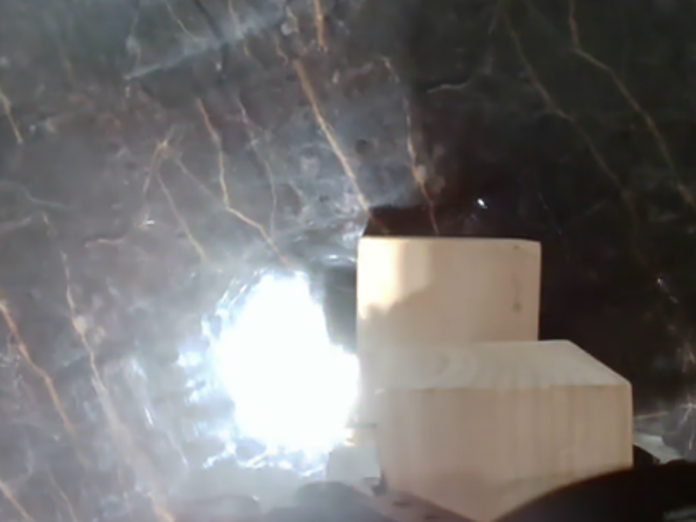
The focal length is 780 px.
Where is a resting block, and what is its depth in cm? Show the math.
Location: (448, 295)
Edges: (357, 292), (540, 292)
Size in pixels = 540 - 357 = 183 px
Physical size: about 5.8 cm
Depth = focal length * physical size / size in pixels = 780 * 5.8 / 183 = 24.7 cm
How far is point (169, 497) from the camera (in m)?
0.315
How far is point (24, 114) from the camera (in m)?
0.305
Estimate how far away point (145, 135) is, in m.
0.304
